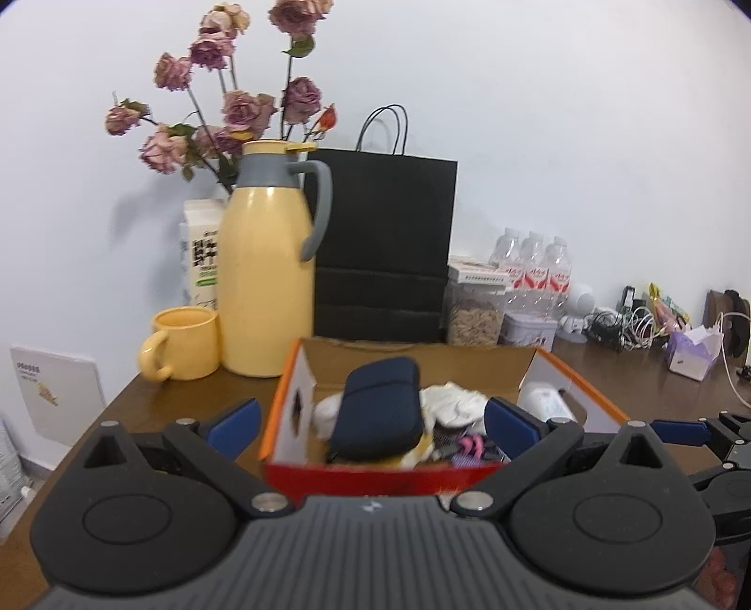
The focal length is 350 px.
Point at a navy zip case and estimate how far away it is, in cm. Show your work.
Location: (380, 408)
Endpoints: (337, 414), (420, 406)
Size in pixels = sqrt((420 - 337)^2 + (414 - 406)^2) = 83 px
True size ≈ 6.7 cm
Distance = focal length * true size / size in pixels = 350 * 6.7 / 83 = 28.3 cm
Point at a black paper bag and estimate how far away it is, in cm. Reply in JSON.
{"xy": [385, 244], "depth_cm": 57.6}
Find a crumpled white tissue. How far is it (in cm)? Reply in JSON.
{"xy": [453, 404], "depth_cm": 38.2}
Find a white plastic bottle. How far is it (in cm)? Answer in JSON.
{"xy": [547, 399], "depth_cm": 31.5}
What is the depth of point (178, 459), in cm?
7.7
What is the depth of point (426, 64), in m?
0.584
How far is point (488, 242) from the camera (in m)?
0.704
